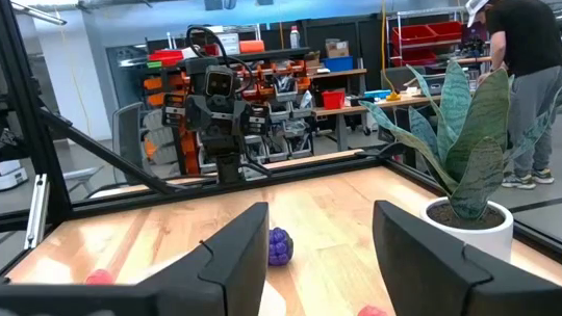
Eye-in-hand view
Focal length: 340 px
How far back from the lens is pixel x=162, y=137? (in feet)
8.6 ft

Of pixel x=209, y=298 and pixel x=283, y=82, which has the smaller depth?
pixel x=209, y=298

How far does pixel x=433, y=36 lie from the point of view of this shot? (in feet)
12.8 ft

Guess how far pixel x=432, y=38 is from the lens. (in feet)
12.8 ft

